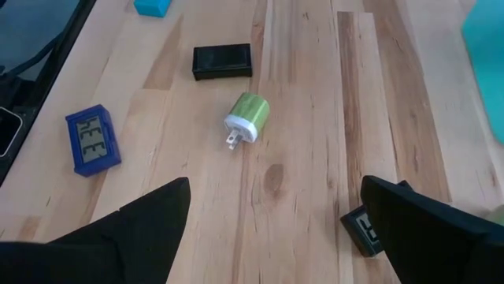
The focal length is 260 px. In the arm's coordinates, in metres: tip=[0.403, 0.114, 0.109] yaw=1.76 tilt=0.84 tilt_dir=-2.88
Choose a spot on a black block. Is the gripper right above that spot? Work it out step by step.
Black block: pixel (222, 61)
Spot straight below the gripper: (280, 229)
Error right in the picture ≈ -0.055 m
Error up in the picture ≈ 0.164 m
Picture right, in the arm's axes = (cos(yaw), sin(yaw)) = (cos(1.76), sin(1.76)) = (-0.188, 0.982)
Picture up, in the arm's axes = (-sin(yaw), cos(yaw)) = (-0.982, -0.188)
Move = error right × picture right + error up × picture up = -0.055 × (-0.188, 0.982) + 0.164 × (-0.982, -0.188) = (-0.151, -0.085) m
New position = tip + move = (0.403, 0.114) + (-0.151, -0.085) = (0.252, 0.029) m
Length of the move = √((-0.151)² + (-0.085)²) = 0.173 m
Lined up (within 0.02 m)? 0.173 ≥ 0.02, so no
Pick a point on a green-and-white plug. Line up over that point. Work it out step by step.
Green-and-white plug: pixel (246, 117)
Spot straight below the gripper: (280, 229)
Error right in the picture ≈ -0.027 m
Error up in the picture ≈ 0.088 m
Picture right, in the arm's axes = (cos(yaw), sin(yaw)) = (cos(1.76), sin(1.76)) = (-0.188, 0.982)
Picture up, in the arm's axes = (-sin(yaw), cos(yaw)) = (-0.982, -0.188)
Move = error right × picture right + error up × picture up = -0.027 × (-0.188, 0.982) + 0.088 × (-0.982, -0.188) = (-0.081, -0.043) m
New position = tip + move = (0.403, 0.114) + (-0.081, -0.043) = (0.322, 0.071) m
Length of the move = √((-0.081)² + (-0.043)²) = 0.092 m
Lined up before the move (within 0.02 m)? 0.092 ≥ 0.02, so no
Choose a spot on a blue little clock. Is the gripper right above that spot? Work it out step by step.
Blue little clock: pixel (93, 138)
Spot straight below the gripper: (280, 229)
Error right in the picture ≈ -0.172 m
Error up in the picture ≈ 0.078 m
Picture right, in the arm's axes = (cos(yaw), sin(yaw)) = (cos(1.76), sin(1.76)) = (-0.188, 0.982)
Picture up, in the arm's axes = (-sin(yaw), cos(yaw)) = (-0.982, -0.188)
Move = error right × picture right + error up × picture up = -0.172 × (-0.188, 0.982) + 0.078 × (-0.982, -0.188) = (-0.044, -0.184) m
New position = tip + move = (0.403, 0.114) + (-0.044, -0.184) = (0.359, -0.070) m
Length of the move = √((-0.044)² + (-0.184)²) = 0.189 m
Lined up (within 0.02 m)? 0.189 ≥ 0.02, so no
